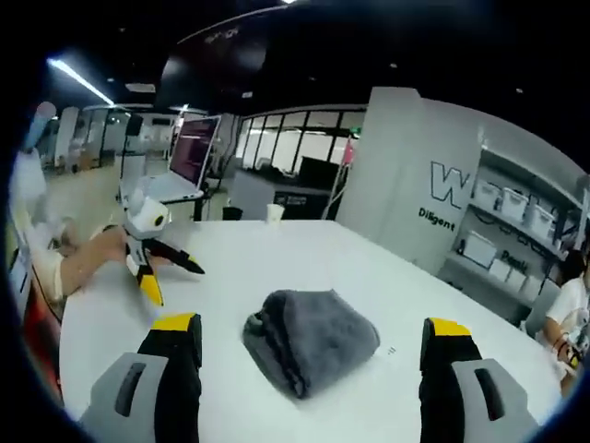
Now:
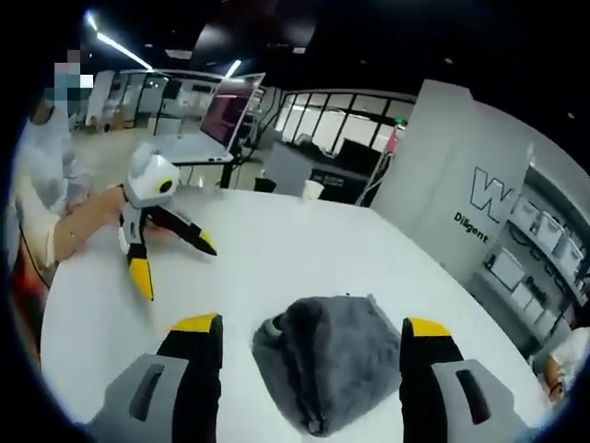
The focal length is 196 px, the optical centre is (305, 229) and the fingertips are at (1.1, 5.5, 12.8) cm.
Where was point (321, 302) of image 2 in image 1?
[286, 292]
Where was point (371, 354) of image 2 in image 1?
[335, 329]
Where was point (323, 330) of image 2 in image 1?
[289, 310]
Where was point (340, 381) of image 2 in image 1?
[310, 348]
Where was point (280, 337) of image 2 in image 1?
[262, 325]
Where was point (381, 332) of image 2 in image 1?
[342, 314]
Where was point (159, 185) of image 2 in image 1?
[154, 220]
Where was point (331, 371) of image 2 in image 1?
[301, 340]
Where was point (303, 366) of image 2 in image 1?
[282, 342]
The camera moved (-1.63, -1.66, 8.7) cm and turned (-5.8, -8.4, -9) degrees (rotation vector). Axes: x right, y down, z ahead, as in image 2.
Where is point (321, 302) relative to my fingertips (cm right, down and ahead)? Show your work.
Match in image 1: (286, 292)
Lens distortion: small
With the camera's turn undone = (286, 292) rotated by (5.8, 8.4, 9) degrees = (307, 269)
Disparity in y = 269 − 302 = -33 px
Pixels from centre = 269 − 229 = 40 px
Depth = (focal length × move down − pixels from centre × move ahead) / disparity = (196 × (-1.66) − 40 × 8.7) / (-33) = (-325.36 − 348) / (-33) = -673.36 / (-33) = 20.4 cm
Right of the camera ≈ 1.7 cm
Down from the camera ≈ 8.1 cm
From the fingertips = (right, down, depth) − fingertips = (1.7, 8.1, 20.4) − (1.1, 5.5, 12.8) = (0.6, 2.6, 7.6) cm
Between the fingers? no
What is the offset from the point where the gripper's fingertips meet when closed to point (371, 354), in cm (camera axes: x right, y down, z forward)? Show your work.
Match in image 1: (335, 329)
Lens distortion: too large to triangulate
Depth by eye ≈ 18.9 cm
Right of the camera ≈ 7.8 cm
Down from the camera ≈ 15.0 cm
From the fingertips = (right, down, depth) − fingertips = (7.8, 15.0, 18.9) − (1.1, 5.5, 12.8) = (6.7, 9.5, 6.1) cm
Between the fingers? no
